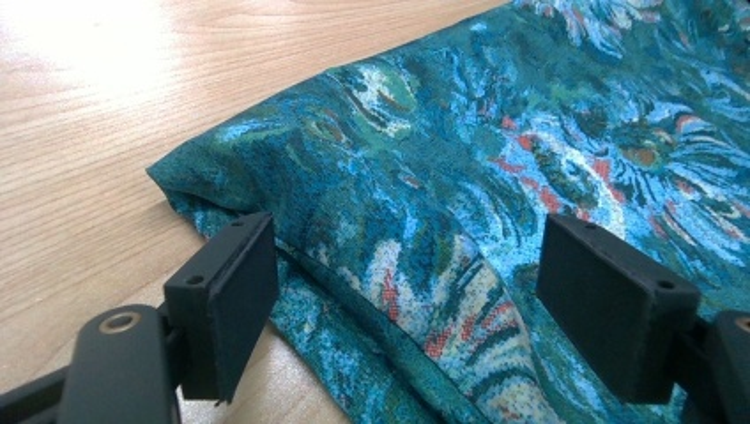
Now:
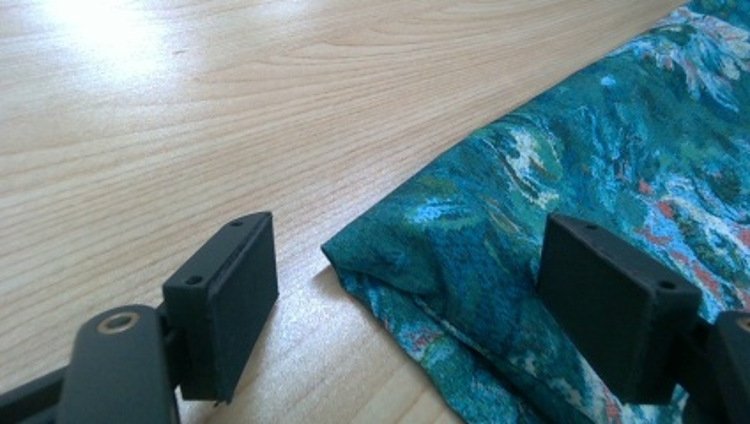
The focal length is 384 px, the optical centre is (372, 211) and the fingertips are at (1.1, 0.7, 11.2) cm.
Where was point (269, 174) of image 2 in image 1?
[174, 126]
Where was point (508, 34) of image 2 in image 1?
[431, 1]
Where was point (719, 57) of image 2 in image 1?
[609, 7]
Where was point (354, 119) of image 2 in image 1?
[262, 78]
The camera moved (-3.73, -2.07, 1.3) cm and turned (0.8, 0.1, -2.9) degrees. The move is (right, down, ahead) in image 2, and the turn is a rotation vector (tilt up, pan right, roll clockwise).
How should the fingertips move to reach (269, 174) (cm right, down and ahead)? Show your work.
Same point in image 1: (174, 126)
Lens distortion: small
With the camera's turn undone = (174, 126) rotated by (-0.8, -0.1, 2.9) degrees = (178, 122)
Disparity in x = 178 - 269 = -91 px
Pixels from centre = 178 - 372 = -194 px
Depth = (focal length * move right - pixels from centre * move ahead) / disparity = (384 * (-3.73) - (-194) * 1.3) / (-91) = (-1432.32 - (-252.2)) / (-91) = -1180.12 / (-91) = 13.0 cm
Right of the camera = (x - centre x) * depth / focal length = (269 - 372) * 13.0 / 384 = -3.5 cm
Down from the camera = (y - centre y) * depth / focal length = (174 - 211) * 13.0 / 384 = -1.3 cm
From the fingertips = (right, down, depth) - fingertips = (-3.5, -1.3, 13.0) - (1.1, 0.7, 11.2) = (-4.6, -2.0, 1.8) cm
Is that point where the fingertips would close? no
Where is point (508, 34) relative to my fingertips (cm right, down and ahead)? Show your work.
Same point in image 1: (431, 1)
Lens distortion: small
With the camera's turn undone = (431, 1) rotated by (-0.8, -0.1, 2.9) degrees = (440, 11)
Disparity in x = 440 - 508 = -68 px
Pixels from centre = 440 - 372 = 68 px
Depth = (focal length * move right - pixels from centre * move ahead) / disparity = (384 * (-3.73) - 68 * 1.3) / (-68) = (-1432.32 - 88.4) / (-68) = -1520.72 / (-68) = 22.4 cm
Right of the camera = (x - centre x) * depth / focal length = (508 - 372) * 22.4 / 384 = 7.9 cm
Down from the camera = (y - centre y) * depth / focal length = (34 - 211) * 22.4 / 384 = -10.3 cm
From the fingertips = (right, down, depth) - fingertips = (7.9, -10.3, 22.4) - (1.1, 0.7, 11.2) = (6.8, -11.0, 11.2) cm
Is that point where the fingertips would close? no
